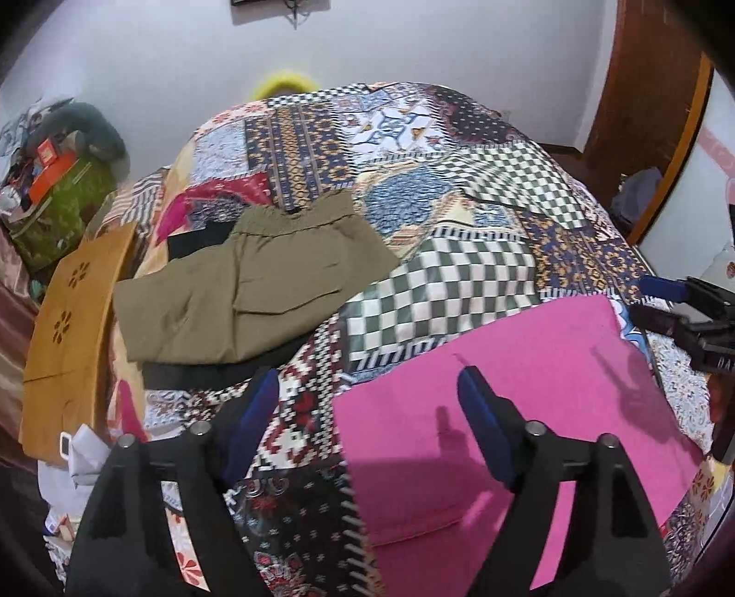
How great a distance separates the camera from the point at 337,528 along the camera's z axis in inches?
5.20

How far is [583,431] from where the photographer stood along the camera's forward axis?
0.132 m

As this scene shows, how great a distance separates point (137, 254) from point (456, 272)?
0.638 meters

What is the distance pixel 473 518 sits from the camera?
0.108 m

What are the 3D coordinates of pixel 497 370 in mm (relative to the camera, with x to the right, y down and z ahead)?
(88, 49, 173)

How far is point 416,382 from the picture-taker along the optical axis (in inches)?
7.01

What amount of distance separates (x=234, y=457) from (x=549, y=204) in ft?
1.627

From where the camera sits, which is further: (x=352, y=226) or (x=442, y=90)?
(x=442, y=90)

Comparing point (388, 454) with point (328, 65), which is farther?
point (328, 65)

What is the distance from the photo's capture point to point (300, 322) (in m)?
0.263

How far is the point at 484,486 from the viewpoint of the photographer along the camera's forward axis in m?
0.120

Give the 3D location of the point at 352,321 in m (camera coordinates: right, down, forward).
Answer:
(-0.012, 0.019, 0.241)

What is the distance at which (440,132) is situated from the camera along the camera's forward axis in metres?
0.453

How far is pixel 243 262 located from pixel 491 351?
28.4 cm

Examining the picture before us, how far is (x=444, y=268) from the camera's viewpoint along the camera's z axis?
0.767ft

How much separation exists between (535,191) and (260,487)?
0.530 metres

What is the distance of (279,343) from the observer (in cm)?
26.4

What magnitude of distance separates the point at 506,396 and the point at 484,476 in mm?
55

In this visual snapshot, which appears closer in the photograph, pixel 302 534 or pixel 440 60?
pixel 302 534

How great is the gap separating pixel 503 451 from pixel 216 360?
26.9cm

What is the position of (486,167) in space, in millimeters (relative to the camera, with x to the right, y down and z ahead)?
(183, -201, 375)

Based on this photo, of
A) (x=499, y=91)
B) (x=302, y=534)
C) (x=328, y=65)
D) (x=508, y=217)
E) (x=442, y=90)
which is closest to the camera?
(x=302, y=534)

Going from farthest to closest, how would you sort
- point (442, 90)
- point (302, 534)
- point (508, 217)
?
point (442, 90)
point (508, 217)
point (302, 534)
